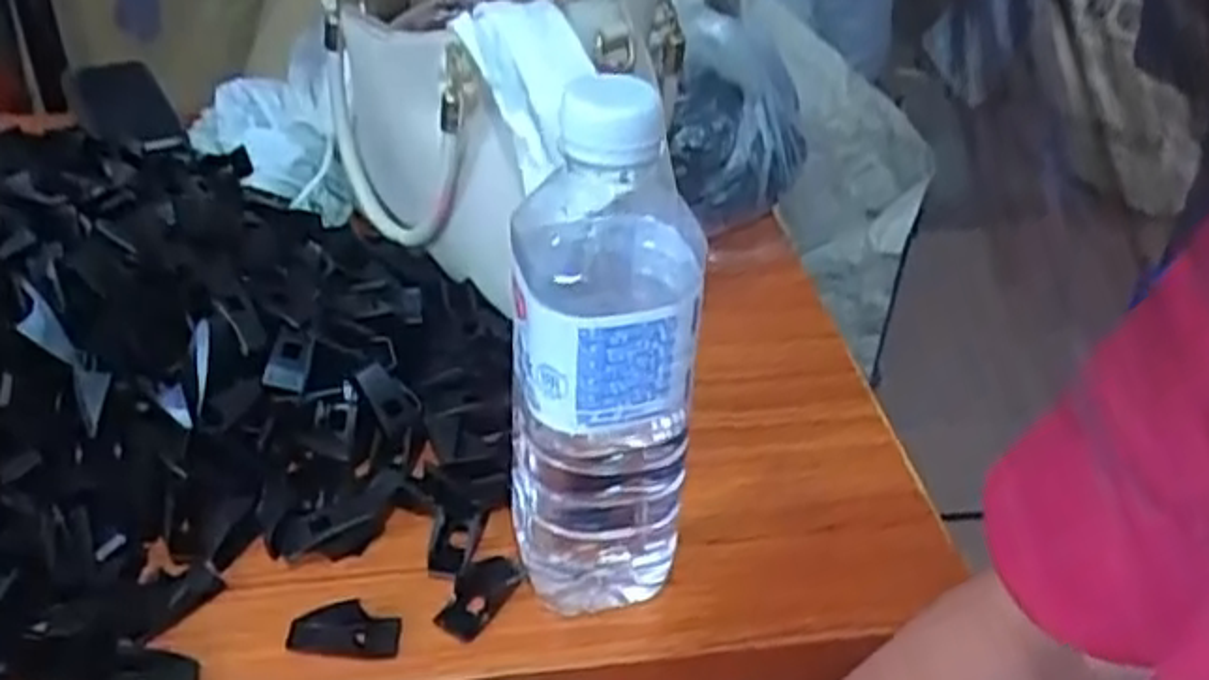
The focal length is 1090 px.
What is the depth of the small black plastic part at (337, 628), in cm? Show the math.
Endpoints: (290, 623), (401, 633)
True size ≈ 4.4 cm
Apparent size = √((401 − 290)² + (633 − 623)²) = 111 px
Distance from the camera = focal length × true size / apparent size = 1090 × 4.4 / 111 = 43.2 cm
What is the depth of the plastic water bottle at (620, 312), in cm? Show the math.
Endpoints: (607, 73), (607, 608)
True size ≈ 19.5 cm
Apparent size = 608 − 73 = 535 px
Distance from the camera = focal length × true size / apparent size = 1090 × 19.5 / 535 = 39.7 cm
